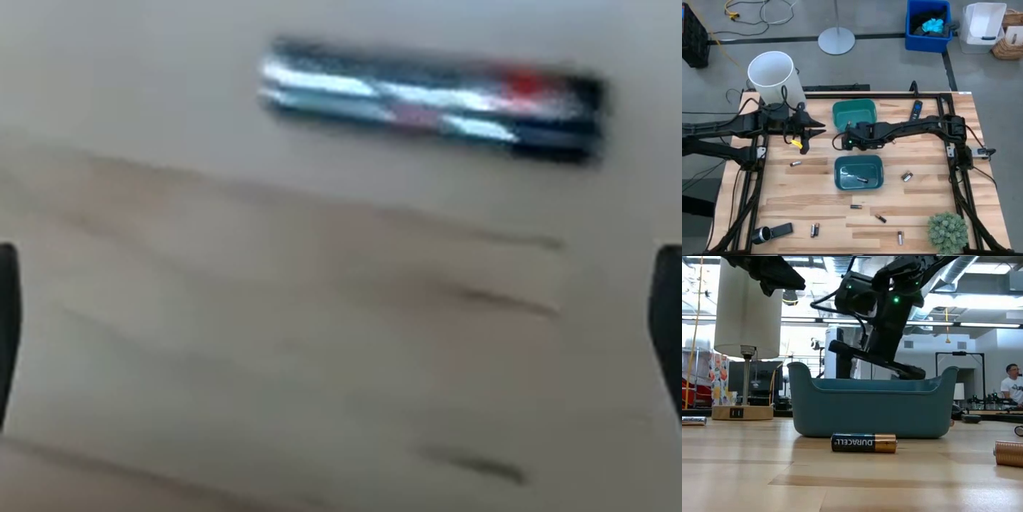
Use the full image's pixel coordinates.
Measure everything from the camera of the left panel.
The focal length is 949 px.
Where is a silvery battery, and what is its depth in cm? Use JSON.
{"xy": [433, 99], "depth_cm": 14.7}
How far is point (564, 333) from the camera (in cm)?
14.4
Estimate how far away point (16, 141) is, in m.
0.170
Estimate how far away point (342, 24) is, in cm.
15.2
